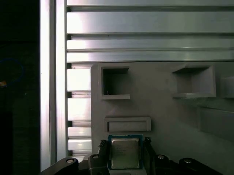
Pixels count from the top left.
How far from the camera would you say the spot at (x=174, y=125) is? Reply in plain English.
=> The spot at (x=174, y=125) sits about 193 mm away.
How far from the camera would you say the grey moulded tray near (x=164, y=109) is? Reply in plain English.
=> The grey moulded tray near (x=164, y=109) sits about 194 mm away.
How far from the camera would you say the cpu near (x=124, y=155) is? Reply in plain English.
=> The cpu near (x=124, y=155) sits about 152 mm away.
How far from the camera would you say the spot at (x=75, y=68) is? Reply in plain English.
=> The spot at (x=75, y=68) sits about 204 mm away.
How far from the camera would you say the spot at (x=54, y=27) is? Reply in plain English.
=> The spot at (x=54, y=27) sits about 203 mm away.
